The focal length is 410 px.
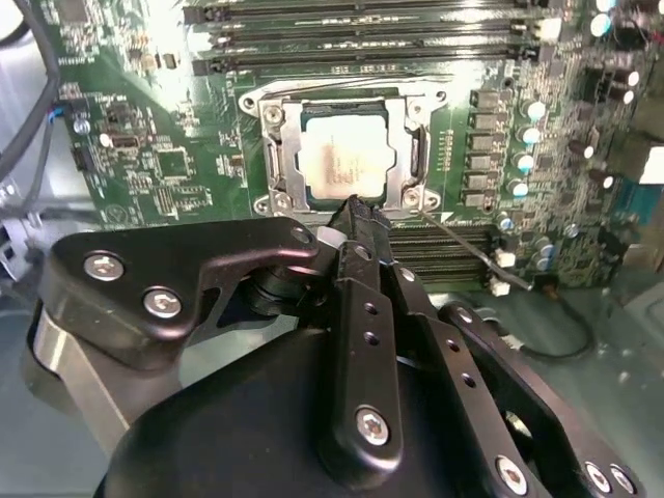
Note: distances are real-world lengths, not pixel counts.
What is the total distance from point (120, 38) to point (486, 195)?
0.651ft

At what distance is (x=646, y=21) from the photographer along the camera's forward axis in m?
0.179

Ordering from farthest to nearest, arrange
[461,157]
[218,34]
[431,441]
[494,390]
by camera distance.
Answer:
[461,157]
[218,34]
[494,390]
[431,441]

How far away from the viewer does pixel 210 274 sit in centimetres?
8.4

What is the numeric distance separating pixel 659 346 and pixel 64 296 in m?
0.226

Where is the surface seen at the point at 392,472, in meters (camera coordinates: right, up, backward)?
(0.009, -0.033, -0.059)

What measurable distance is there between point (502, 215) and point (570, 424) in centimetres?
15.8

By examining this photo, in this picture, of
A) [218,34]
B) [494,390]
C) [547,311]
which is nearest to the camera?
[494,390]

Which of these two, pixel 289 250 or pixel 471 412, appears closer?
pixel 471 412

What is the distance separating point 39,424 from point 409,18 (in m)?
0.251

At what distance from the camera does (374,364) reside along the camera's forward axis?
0.246ft

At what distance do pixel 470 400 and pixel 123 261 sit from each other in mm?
68

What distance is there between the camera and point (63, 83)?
0.654ft

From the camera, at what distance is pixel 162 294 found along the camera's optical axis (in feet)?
0.233

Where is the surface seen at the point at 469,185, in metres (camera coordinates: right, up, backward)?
(0.073, 0.033, -0.216)

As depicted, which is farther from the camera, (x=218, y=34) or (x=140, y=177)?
(x=140, y=177)

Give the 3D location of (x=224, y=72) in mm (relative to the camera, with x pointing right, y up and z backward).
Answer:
(-50, 82, -193)

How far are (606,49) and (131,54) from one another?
0.221 meters

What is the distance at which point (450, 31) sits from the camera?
0.184 metres

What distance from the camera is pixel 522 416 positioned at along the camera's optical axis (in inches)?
3.76

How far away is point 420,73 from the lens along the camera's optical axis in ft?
0.637

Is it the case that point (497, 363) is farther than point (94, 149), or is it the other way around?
point (94, 149)

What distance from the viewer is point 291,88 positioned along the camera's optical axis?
19.7 centimetres
